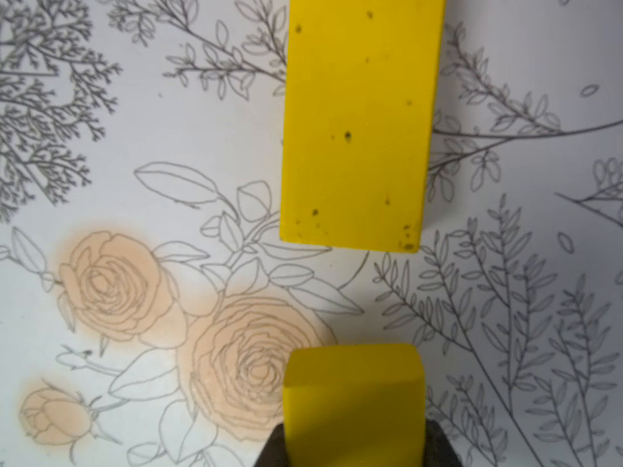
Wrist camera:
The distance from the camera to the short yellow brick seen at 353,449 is 3 in.
